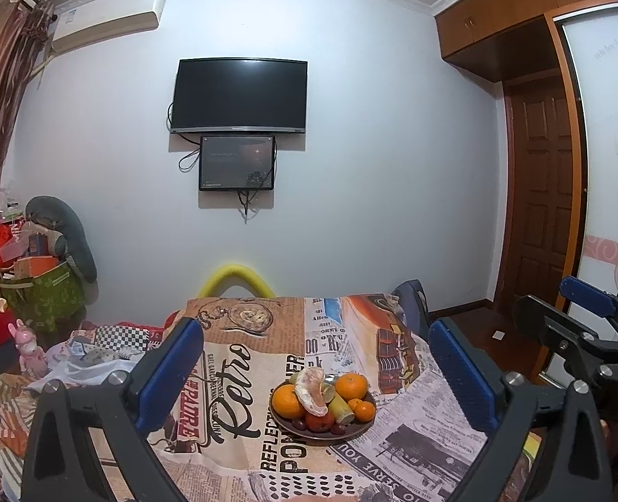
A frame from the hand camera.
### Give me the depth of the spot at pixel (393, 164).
Around 160.4 cm

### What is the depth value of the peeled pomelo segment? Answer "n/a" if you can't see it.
Around 41.4 cm

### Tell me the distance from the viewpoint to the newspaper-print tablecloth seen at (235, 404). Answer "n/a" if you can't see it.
Around 44.3 cm

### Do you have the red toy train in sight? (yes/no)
No

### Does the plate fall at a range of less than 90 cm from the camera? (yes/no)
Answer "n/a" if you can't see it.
Yes

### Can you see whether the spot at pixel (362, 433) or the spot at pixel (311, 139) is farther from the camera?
The spot at pixel (311, 139)

